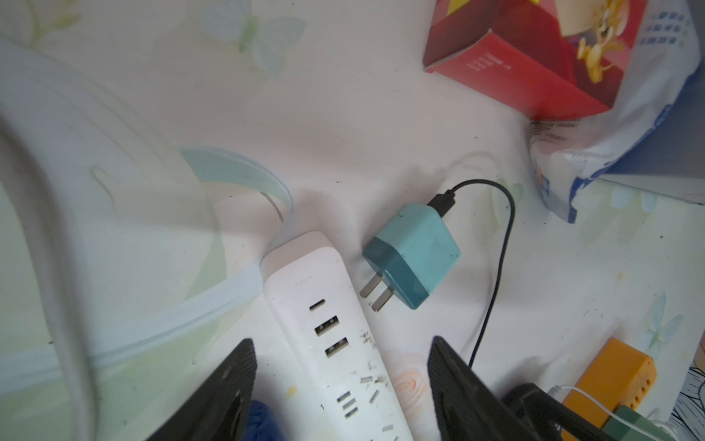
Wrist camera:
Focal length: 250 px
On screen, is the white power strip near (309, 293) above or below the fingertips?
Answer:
above
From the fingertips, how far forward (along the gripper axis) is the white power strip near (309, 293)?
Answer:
about 2.8 centimetres
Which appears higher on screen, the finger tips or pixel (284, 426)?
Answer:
the finger tips
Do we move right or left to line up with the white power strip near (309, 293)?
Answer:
left
